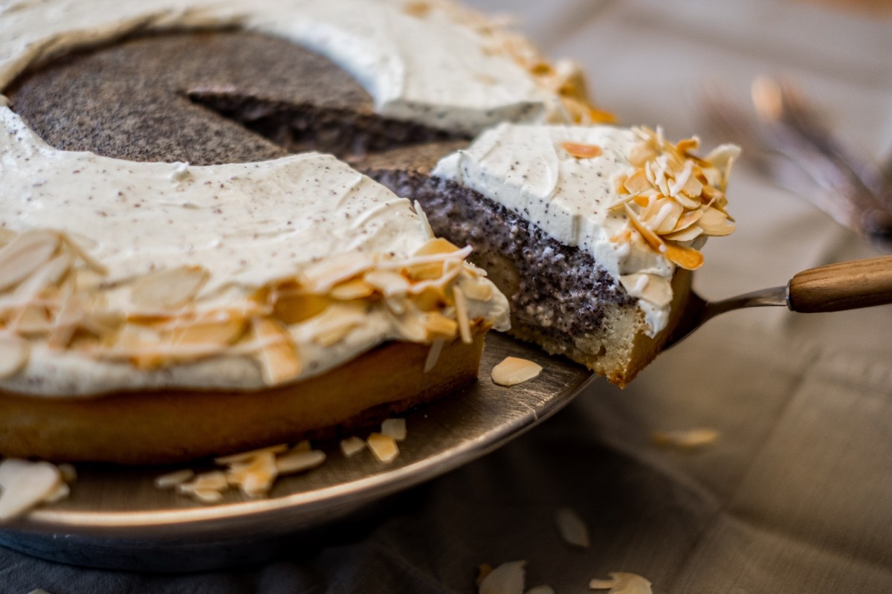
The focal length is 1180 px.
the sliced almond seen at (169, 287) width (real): 1 centimeter
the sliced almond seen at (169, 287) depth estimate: 27 centimeters
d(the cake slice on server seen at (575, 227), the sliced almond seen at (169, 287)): 11 centimeters
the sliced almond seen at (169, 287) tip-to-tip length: 2 centimeters
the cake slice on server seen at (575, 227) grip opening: 6 centimeters
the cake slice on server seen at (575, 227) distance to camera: 31 centimeters
